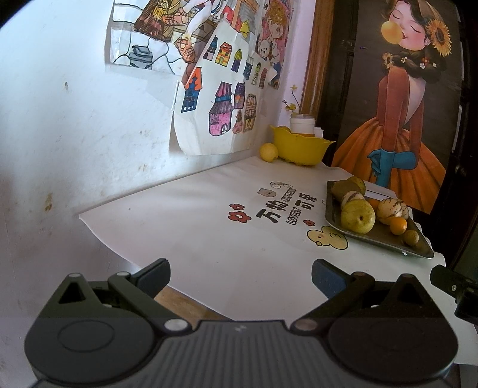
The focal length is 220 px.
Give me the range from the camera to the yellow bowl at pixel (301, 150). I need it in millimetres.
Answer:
632
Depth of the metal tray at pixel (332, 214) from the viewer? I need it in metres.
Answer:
0.333
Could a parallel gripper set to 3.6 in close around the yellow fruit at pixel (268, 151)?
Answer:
yes
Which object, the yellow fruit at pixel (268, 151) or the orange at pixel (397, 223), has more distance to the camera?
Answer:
yellow fruit
